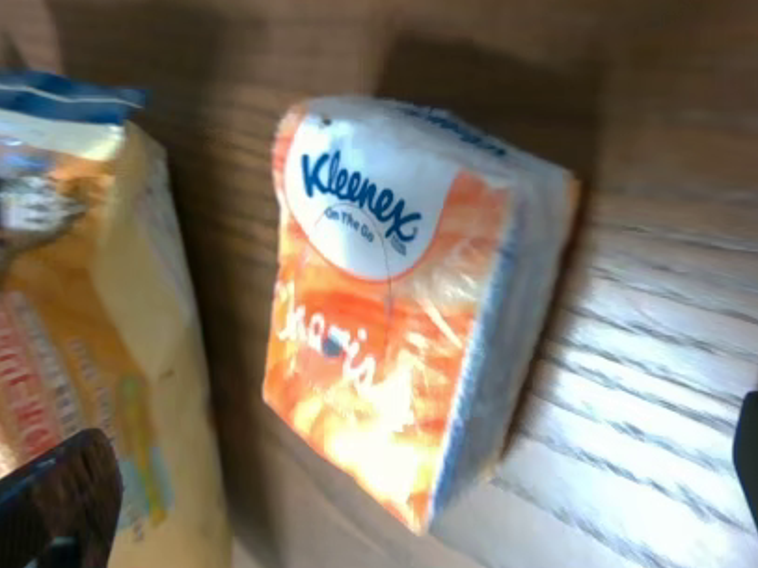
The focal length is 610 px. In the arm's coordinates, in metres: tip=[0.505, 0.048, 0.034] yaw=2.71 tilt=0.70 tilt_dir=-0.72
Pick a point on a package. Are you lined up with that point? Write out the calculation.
Package: at (427, 215)
Spot straight below the gripper: (474, 415)
Error right in the image ≈ -0.009 m
Error up in the image ≈ 0.036 m
Image right, in the arm's axes = (cos(yaw), sin(yaw)) = (cos(2.71), sin(2.71)) = (-0.908, 0.418)
Image up, in the arm's axes = (-sin(yaw), cos(yaw)) = (-0.418, -0.908)
Move = error right × image right + error up × image up = -0.009 × (-0.908, 0.418) + 0.036 × (-0.418, -0.908) = (-0.007, -0.036) m
New position = tip + move = (0.505, 0.048) + (-0.007, -0.036) = (0.498, 0.012) m
Distance to move = √((-0.007)² + (-0.036)²) = 0.037 m
Lined up (within 0.02 m)? 0.037 ≥ 0.02, so no
